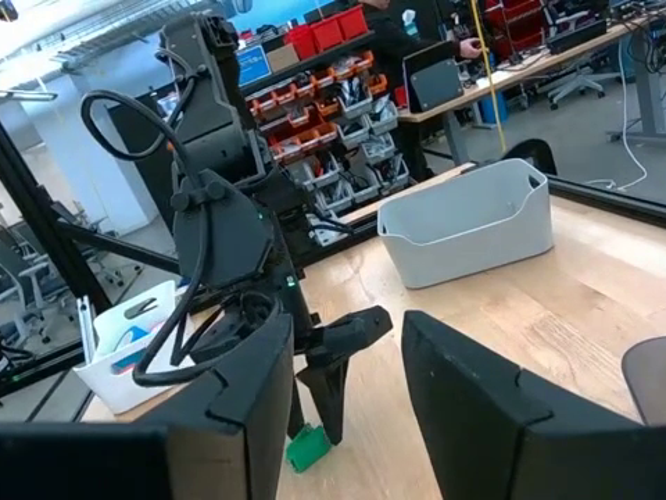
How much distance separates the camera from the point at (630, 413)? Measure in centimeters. Roughly 30.6 cm.
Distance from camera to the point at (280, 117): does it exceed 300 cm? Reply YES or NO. NO.
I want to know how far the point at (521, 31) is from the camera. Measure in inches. Roughly 143.5 in.
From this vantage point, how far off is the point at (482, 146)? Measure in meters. Roughly 3.681 m.
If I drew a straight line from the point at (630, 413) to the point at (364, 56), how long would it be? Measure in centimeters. Roughly 217.1 cm.
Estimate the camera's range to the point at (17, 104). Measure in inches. Roughly 171.3 in.
